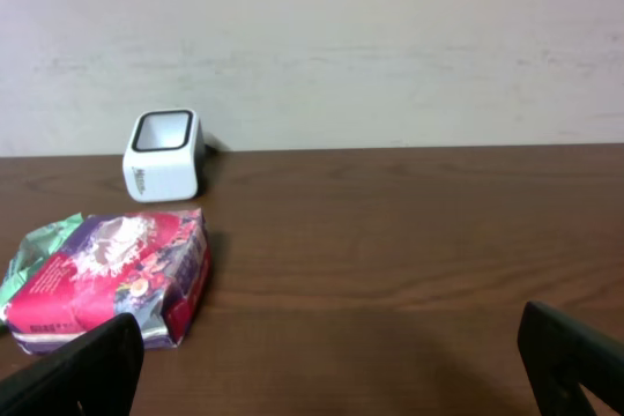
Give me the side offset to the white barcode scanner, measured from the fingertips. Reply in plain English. From here, 19.6 cm to the left.
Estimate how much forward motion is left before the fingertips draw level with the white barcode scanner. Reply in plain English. I'd say 37.5 cm.
